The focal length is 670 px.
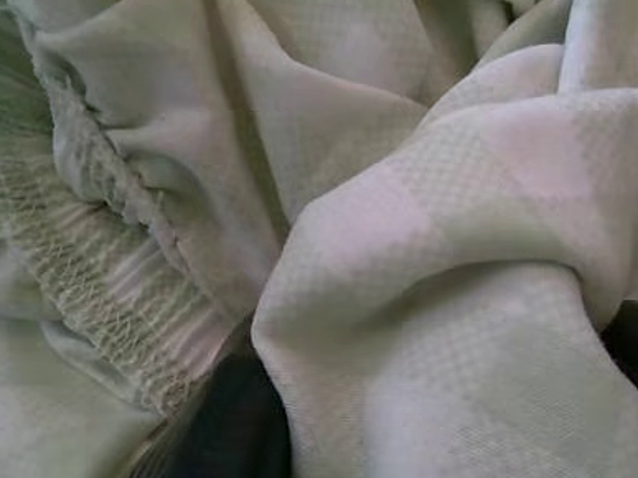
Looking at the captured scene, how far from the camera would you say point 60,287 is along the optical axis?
3.83 inches

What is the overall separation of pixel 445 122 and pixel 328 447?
1.40 inches

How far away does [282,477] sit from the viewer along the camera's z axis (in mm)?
61

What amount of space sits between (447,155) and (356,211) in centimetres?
1.1

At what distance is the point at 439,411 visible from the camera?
6.1 centimetres

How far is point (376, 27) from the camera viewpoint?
89 millimetres

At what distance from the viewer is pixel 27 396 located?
0.321 feet

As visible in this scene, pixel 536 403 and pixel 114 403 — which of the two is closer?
pixel 536 403

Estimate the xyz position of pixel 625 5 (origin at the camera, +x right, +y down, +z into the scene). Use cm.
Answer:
(4.3, -3.3, 9.1)

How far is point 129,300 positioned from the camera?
0.10 meters

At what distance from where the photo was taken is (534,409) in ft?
0.19

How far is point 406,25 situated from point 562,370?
51 mm

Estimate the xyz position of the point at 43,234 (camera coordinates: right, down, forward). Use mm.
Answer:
(-38, 0, 98)

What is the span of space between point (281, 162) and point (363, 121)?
0.46 inches

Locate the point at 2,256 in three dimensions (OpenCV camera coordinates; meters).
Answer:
(-0.044, 0.003, 0.099)

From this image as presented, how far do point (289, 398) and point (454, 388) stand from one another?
16mm

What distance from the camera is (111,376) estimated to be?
9.9 cm

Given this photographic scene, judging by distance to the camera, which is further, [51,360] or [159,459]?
[51,360]

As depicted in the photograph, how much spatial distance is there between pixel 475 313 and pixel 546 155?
0.059 ft

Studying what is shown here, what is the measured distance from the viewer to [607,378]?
0.06 m

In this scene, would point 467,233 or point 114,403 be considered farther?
point 114,403
